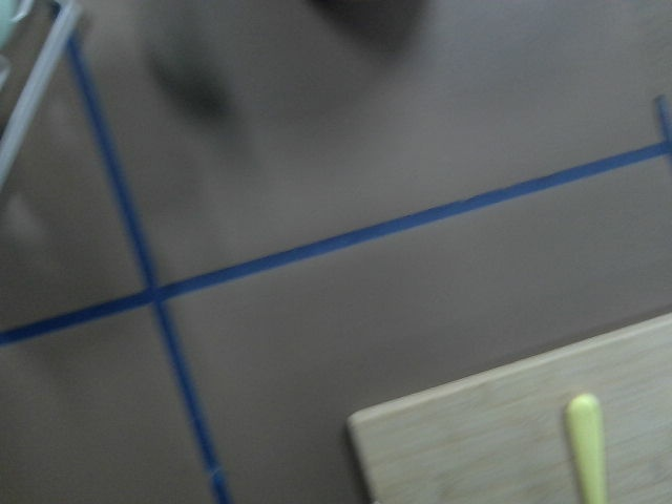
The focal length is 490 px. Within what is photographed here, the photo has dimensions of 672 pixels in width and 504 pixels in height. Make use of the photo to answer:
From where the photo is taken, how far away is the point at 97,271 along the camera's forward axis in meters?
0.336

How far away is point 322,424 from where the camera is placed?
0.345 m

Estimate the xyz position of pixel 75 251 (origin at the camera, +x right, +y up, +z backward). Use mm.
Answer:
(-180, 2, -336)

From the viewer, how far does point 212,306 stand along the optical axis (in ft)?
1.121

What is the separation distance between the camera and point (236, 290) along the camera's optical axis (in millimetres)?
343

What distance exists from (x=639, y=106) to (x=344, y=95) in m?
0.221

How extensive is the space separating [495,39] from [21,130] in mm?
339

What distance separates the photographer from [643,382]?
356 millimetres

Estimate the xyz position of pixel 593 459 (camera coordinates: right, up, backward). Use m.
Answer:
(0.181, -0.144, -0.342)

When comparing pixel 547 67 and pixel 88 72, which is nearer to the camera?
pixel 88 72

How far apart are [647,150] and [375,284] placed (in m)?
0.227

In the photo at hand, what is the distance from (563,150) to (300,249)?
0.206 metres

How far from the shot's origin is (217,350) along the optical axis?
341mm

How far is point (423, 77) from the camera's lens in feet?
1.158

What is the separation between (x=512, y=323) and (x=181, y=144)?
0.883 ft

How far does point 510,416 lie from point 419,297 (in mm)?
102

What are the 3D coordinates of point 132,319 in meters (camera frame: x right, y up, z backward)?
(-0.141, -0.045, -0.338)

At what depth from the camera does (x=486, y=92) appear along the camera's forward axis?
356 millimetres

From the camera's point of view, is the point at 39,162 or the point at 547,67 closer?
the point at 39,162

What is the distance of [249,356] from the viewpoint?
0.343 metres
